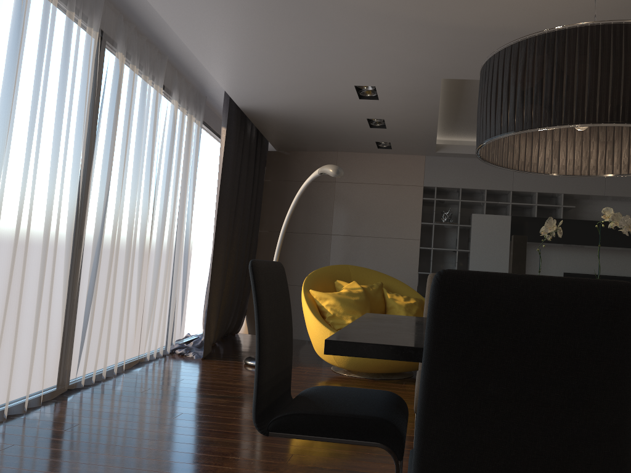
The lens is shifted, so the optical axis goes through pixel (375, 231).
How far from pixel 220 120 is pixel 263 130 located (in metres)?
0.70

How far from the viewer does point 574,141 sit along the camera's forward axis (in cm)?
178

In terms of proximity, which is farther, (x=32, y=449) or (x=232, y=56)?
(x=232, y=56)

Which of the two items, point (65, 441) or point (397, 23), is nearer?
point (65, 441)

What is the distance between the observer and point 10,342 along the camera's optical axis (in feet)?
9.70

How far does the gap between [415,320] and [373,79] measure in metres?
2.68

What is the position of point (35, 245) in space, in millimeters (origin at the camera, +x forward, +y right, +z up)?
(3139, -1967, -83)

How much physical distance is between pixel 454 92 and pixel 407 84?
0.82 m

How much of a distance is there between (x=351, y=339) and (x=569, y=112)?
2.99 feet

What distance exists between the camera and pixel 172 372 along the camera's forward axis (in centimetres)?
450

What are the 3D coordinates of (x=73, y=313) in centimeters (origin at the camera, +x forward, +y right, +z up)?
(358, -199, -54)

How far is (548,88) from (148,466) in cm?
231

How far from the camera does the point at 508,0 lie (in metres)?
3.01

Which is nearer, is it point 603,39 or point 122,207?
point 603,39

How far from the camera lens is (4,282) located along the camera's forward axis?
9.38 ft

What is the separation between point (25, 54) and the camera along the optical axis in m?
2.97

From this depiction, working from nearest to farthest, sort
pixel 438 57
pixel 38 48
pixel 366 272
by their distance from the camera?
pixel 38 48, pixel 438 57, pixel 366 272

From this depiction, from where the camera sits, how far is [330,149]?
7069 millimetres

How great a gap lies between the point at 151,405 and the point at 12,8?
2.40 m

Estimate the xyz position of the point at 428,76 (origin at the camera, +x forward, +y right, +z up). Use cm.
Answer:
(424, 42, 121)

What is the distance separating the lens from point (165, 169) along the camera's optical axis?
492 centimetres

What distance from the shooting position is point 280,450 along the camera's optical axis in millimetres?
2793

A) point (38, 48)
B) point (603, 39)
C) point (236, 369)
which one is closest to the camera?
point (603, 39)
